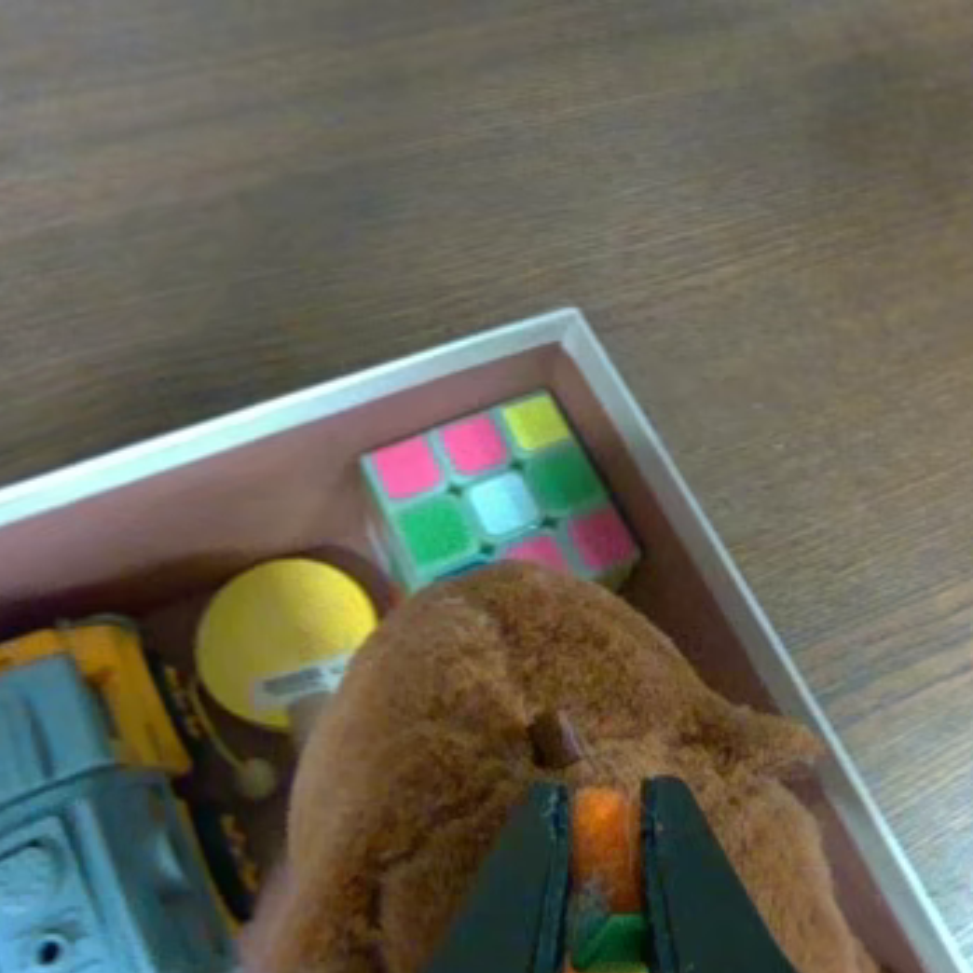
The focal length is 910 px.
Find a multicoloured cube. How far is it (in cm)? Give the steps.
Location: (490, 493)
Opposite edges: (393, 556), (600, 479)
Apparent size = sqrt((600 - 393)^2 + (556 - 479)^2) = 221 px
Actual size ≈ 5.8 cm
Distance from the camera = focal length * actual size / apparent size = 910 * 5.8 / 221 = 23.9 cm
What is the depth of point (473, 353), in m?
0.222
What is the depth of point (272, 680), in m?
0.252
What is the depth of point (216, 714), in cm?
25.1
